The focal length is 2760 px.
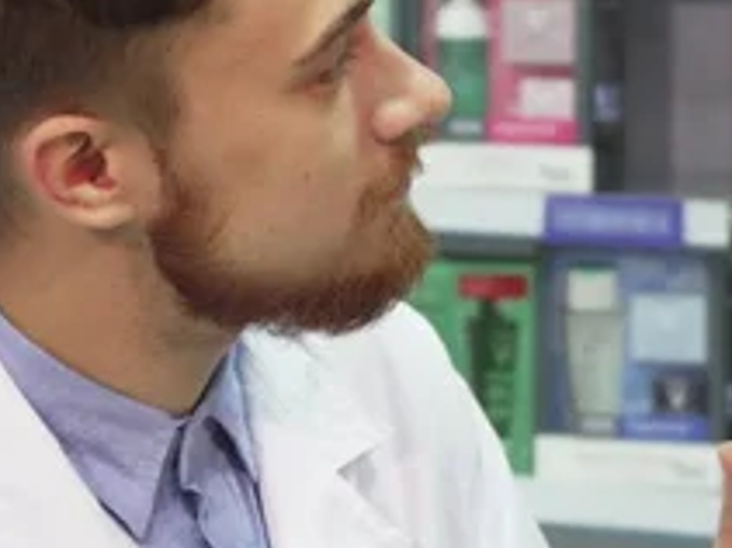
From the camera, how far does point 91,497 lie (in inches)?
66.7

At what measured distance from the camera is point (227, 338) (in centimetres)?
180

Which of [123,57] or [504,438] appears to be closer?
[123,57]

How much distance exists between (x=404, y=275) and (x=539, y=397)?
1.84 metres

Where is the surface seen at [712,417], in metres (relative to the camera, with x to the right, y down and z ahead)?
(0.44, 0.18, 3.47)

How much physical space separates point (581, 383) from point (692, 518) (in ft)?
0.76

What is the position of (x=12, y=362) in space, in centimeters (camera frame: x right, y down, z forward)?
(-22, 6, 176)

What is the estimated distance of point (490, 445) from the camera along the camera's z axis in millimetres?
2022

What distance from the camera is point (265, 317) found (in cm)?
173

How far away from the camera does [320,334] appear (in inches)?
70.7

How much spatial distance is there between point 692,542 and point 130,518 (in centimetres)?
216

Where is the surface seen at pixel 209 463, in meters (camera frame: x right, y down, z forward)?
(-0.10, 0.12, 1.83)

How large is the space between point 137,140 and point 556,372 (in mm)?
1875

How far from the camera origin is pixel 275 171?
1.72m

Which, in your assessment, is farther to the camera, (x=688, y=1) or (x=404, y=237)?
(x=688, y=1)

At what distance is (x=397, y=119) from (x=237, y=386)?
10.1 inches

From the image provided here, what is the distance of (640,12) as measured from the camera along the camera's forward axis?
372cm

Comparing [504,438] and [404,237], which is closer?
[404,237]

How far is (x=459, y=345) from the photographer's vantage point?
3.55 m

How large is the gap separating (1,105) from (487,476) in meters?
0.49

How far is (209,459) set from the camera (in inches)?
72.0
